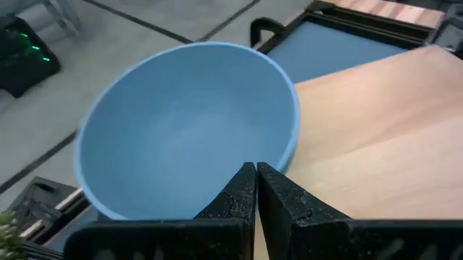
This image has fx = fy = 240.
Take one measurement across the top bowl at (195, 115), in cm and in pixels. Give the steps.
Actual size ≈ 14.6 cm
Edges: (81, 185), (287, 76)
Size in pixels = √((287 - 81)² + (185 - 76)²) = 233 px
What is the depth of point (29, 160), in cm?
167.1
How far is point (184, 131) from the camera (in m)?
0.21
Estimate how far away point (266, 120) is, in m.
0.18
